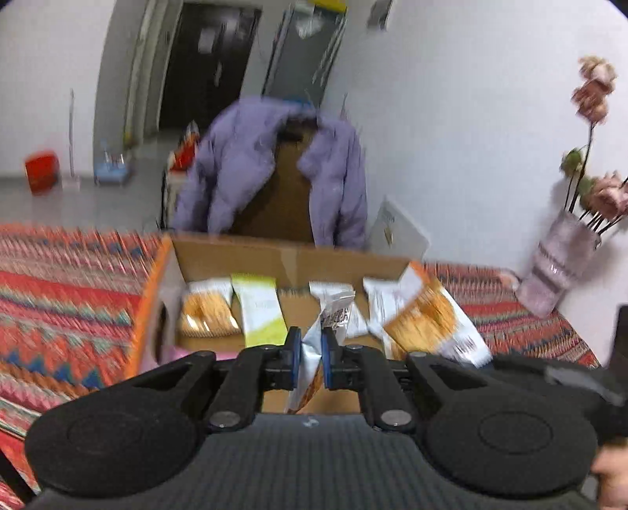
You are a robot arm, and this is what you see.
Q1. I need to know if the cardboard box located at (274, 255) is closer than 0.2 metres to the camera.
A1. no

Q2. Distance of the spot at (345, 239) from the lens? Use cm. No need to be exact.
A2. 117

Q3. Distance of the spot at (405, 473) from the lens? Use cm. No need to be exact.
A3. 4

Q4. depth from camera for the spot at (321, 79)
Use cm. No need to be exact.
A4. 236

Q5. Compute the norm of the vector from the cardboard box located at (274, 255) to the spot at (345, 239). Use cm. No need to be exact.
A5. 85

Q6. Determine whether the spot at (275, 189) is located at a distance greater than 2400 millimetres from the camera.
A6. no

